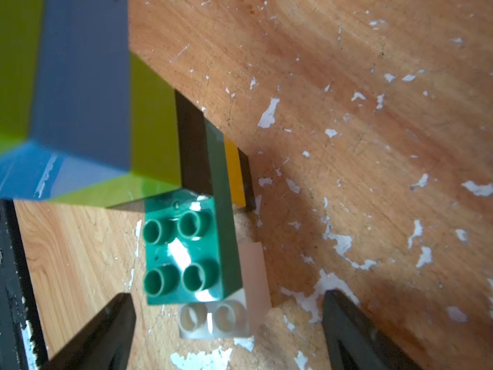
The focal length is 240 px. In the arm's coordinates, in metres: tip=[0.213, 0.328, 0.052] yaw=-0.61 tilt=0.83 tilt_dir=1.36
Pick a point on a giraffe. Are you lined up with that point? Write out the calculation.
Giraffe: at (186, 253)
Spot straight below the gripper: (229, 304)
Offset right in the picture ≈ -0.006 m
Offset up in the picture ≈ 0.019 m
Picture right, in the arm's axes = (cos(yaw), sin(yaw)) = (cos(-0.61), sin(-0.61)) = (0.820, -0.573)
Picture up, in the arm's axes = (-sin(yaw), cos(yaw)) = (0.573, 0.820)
Move = offset right × picture right + offset up × picture up = -0.006 × (0.820, -0.573) + 0.019 × (0.573, 0.820) = (0.006, 0.019) m
New position = tip + move = (0.213, 0.328) + (0.006, 0.019) = (0.219, 0.347) m
Distance to move = √(0.006² + 0.019²) = 0.01992 m
Lined up (within 0.02 m)? 0.01992 < 0.02, so yes
